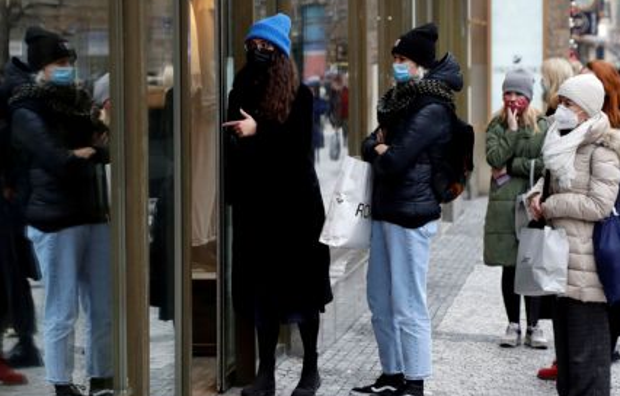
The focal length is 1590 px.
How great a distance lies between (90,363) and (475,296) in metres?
6.33

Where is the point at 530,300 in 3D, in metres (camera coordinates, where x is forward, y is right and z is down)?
(9.37, 1.30, 0.60)

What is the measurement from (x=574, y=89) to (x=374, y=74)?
16.0 feet

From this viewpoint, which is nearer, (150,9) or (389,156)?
(150,9)

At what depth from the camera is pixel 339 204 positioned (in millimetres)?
7438

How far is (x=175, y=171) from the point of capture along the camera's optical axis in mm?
6469

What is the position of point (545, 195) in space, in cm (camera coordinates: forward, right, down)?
(760, 112, -1)

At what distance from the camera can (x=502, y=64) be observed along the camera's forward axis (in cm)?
2086

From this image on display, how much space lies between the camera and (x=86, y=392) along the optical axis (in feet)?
18.5

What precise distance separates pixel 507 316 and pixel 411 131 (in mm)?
3211

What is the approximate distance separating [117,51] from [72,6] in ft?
1.60

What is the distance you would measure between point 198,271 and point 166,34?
2.09m

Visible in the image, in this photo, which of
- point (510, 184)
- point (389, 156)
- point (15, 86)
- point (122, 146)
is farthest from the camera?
point (510, 184)

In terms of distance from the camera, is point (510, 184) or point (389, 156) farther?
point (510, 184)

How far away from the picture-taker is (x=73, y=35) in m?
5.43

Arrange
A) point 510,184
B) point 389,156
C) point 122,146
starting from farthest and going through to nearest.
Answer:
point 510,184 > point 389,156 > point 122,146

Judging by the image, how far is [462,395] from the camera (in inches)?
318

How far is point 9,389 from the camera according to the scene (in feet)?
15.9

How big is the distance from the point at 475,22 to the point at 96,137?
1558cm

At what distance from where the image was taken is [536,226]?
7.61 m

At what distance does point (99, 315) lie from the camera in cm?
576

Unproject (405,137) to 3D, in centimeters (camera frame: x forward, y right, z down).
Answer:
(737, 44, -28)
